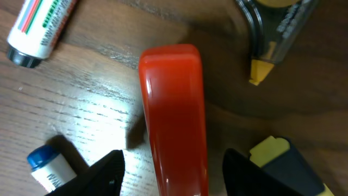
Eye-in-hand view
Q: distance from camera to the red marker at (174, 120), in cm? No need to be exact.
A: 6
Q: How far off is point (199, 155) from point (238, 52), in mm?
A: 55
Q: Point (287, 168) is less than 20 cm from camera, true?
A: Yes
